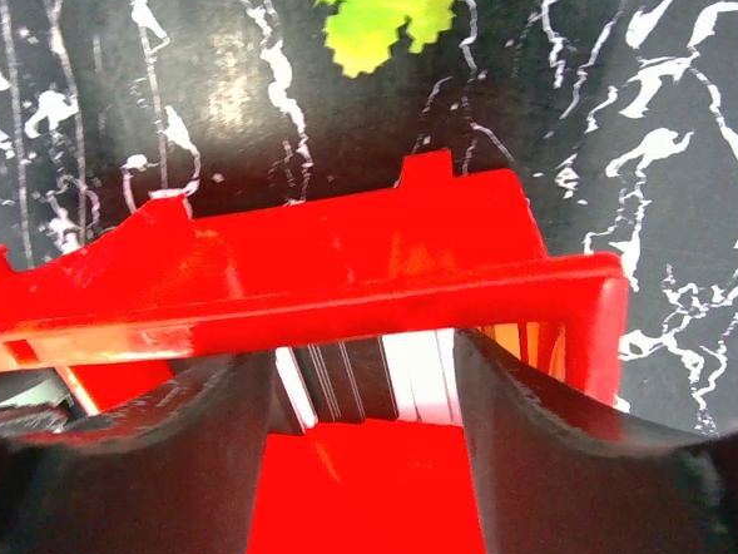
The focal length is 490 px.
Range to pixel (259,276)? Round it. about 5 inches
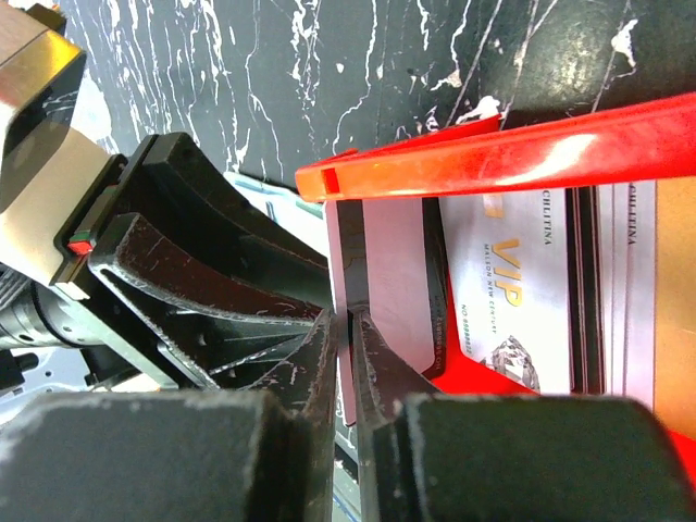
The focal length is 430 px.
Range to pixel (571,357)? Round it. about 6 inches
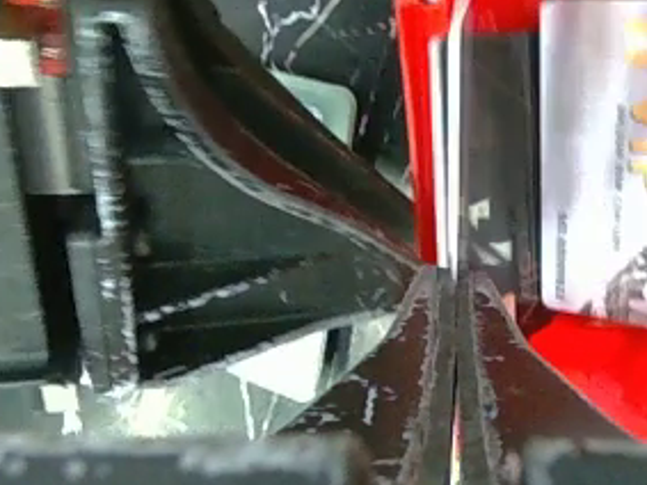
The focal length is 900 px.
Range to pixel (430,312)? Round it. about 5 inches
